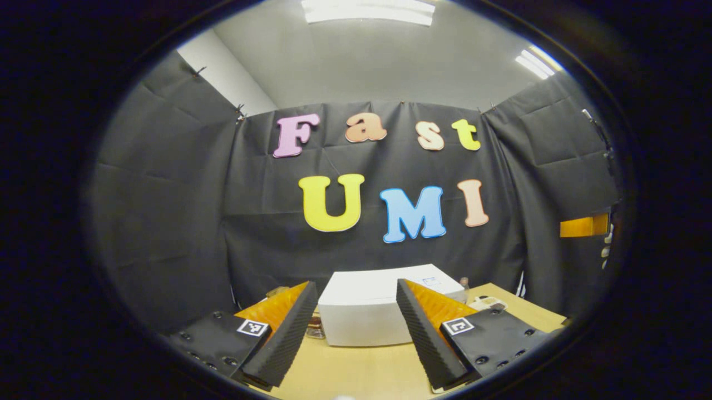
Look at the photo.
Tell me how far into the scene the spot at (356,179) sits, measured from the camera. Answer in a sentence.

The spot at (356,179) sits about 95.8 centimeters away.

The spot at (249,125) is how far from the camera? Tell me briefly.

99.7 centimeters from the camera.

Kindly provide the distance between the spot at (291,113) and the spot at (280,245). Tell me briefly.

approx 100.3 centimeters

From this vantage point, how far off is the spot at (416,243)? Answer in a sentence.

I'd say 91.6 centimeters.

